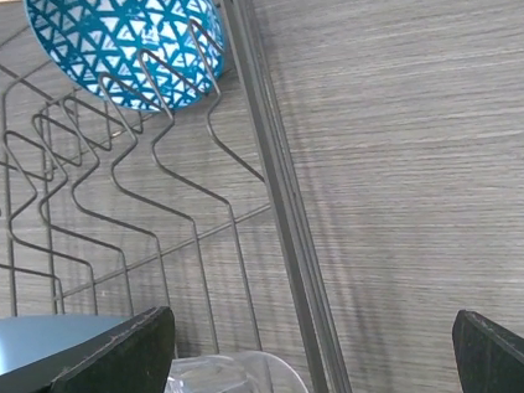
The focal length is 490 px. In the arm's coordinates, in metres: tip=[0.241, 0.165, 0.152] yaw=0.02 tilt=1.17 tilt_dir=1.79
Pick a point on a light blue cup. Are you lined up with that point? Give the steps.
Light blue cup: pixel (93, 15)
Spot straight below the gripper: (418, 351)
Offset right in the picture ~ -0.185 m
Offset up in the picture ~ 0.216 m
Picture right, in the arm's axes = (cos(yaw), sin(yaw)) = (cos(0.02), sin(0.02)) = (1.000, 0.020)
Picture up, in the arm's axes = (-sin(yaw), cos(yaw)) = (-0.020, 1.000)
Move = offset right * picture right + offset up * picture up = -0.185 * (1.000, 0.020) + 0.216 * (-0.020, 1.000) = (-0.189, 0.212) m
New position = tip + move = (0.241, 0.165) + (-0.189, 0.212) = (0.052, 0.377) m
Length of the move = sqrt((-0.189)**2 + 0.212**2) = 0.284 m
Lined up (within 0.02 m)? 0.284 >= 0.02, so no
